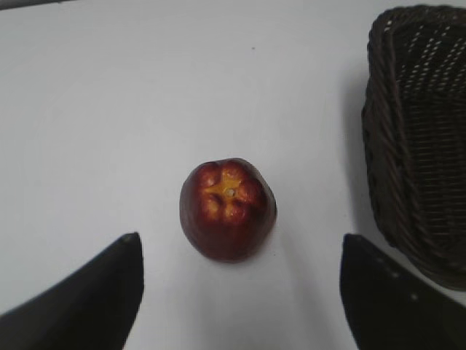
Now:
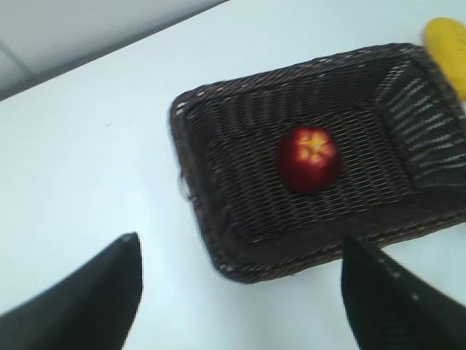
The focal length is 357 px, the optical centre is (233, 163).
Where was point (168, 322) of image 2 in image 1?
[285, 320]
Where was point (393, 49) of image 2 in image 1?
out of view
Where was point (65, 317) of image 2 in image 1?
on the gripper
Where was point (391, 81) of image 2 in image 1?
out of view
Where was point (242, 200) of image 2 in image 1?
[434, 192]
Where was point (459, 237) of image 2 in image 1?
out of view
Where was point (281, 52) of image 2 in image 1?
out of view
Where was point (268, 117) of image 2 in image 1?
out of view
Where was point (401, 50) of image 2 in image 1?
out of view
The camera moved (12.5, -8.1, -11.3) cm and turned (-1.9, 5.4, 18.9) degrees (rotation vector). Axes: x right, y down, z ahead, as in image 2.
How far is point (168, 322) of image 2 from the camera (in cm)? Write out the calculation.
In image 1: (285, 320)
Lens distortion: small
Corrected for the turn = (285, 320) rotated by (1.9, -5.4, -18.9) degrees = (296, 285)
Parallax in x = 296 - 168 = 128 px
Pixels from centre = 296 - 233 = 63 px
Depth = (focal length * move right - pixels from centre * move ahead) / parallax = (357 * 12.5 - 63 * (-11.3)) / 128 = (4462.5 - (-711.9)) / 128 = 5174.4 / 128 = 40.4 cm
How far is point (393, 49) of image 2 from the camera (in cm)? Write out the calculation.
In image 1: out of view, so can't triangulate
Depth ~ 39.2 cm
